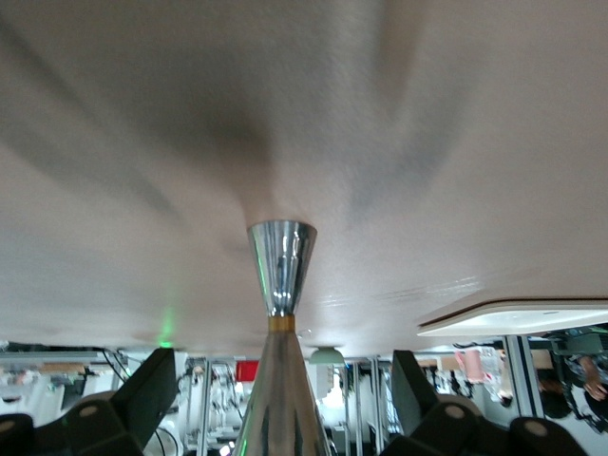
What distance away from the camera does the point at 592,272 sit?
30.6cm

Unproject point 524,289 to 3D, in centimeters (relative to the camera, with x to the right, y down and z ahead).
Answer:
(22.2, 5.8, 37.2)

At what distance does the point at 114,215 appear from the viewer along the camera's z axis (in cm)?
18.5

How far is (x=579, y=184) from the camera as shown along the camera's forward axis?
0.522ft

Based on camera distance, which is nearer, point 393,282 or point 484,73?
point 484,73

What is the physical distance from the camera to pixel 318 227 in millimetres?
204

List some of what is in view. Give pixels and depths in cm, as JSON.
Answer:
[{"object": "metal jigger", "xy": [280, 276], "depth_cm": 19.8}]

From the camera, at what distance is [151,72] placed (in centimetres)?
9.7

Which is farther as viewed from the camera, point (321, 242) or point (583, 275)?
point (583, 275)

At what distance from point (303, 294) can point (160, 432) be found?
3.762ft

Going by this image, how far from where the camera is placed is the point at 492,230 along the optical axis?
0.693ft

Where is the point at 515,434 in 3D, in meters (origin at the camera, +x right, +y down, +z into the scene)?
(0.054, 0.053, 0.095)

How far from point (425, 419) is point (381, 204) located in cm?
10.0

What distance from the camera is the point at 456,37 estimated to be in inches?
3.46

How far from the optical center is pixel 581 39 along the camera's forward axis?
8.9 cm

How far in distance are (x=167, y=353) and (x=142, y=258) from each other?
13.0 cm

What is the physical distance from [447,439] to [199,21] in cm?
11.7
